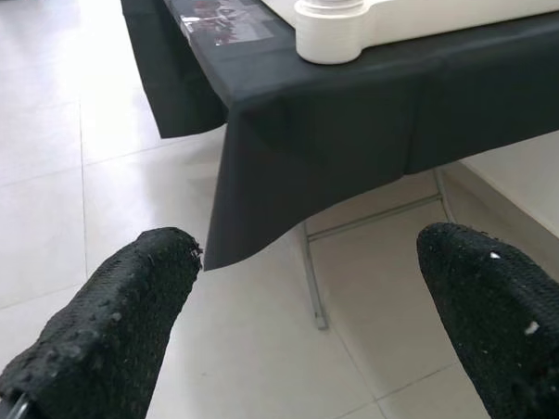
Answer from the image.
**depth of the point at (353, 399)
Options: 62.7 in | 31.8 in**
31.8 in

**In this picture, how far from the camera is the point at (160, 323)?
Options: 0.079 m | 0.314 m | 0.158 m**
0.079 m

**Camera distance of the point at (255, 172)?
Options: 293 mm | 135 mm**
293 mm

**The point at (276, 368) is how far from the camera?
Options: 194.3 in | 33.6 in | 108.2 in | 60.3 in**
33.6 in

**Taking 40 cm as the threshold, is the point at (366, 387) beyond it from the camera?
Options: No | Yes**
Yes

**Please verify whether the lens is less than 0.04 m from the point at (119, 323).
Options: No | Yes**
No

